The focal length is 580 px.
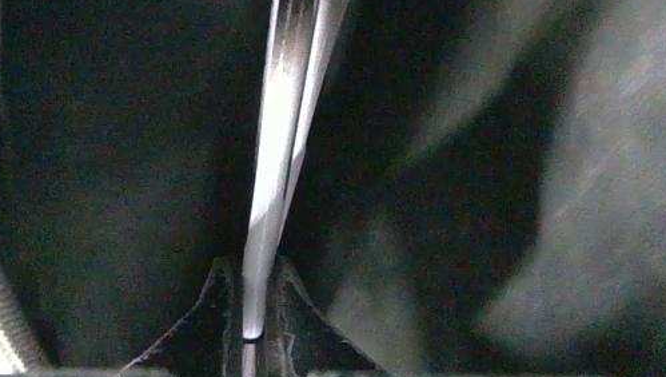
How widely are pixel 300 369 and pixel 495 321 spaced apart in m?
0.074

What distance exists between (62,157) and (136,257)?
30mm

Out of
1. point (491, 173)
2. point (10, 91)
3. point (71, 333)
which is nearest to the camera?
point (10, 91)

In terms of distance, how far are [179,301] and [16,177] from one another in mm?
55

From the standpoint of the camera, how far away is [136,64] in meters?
0.097

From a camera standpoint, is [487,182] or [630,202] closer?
[630,202]

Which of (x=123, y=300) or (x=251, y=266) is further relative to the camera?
(x=251, y=266)

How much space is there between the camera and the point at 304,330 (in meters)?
0.094

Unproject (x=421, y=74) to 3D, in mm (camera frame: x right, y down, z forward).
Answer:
(20, -27, 140)

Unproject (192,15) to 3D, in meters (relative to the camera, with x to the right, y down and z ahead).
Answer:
(-0.025, -0.031, 0.101)

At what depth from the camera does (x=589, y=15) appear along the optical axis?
0.371 ft

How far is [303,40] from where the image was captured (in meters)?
0.120

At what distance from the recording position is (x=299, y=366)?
0.258ft

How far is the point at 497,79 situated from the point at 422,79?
0.059 ft

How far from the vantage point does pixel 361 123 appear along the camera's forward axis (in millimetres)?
152

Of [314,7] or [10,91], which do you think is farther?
[314,7]

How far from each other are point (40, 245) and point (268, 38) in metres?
0.059

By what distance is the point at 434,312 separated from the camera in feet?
0.495

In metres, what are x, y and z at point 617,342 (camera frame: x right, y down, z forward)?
(0.055, 0.030, 0.118)

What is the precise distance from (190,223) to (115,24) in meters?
0.049

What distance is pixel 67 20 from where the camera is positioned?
3.30 inches

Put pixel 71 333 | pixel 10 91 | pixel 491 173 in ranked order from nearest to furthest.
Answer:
pixel 10 91
pixel 71 333
pixel 491 173

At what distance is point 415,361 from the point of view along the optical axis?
15.6 centimetres
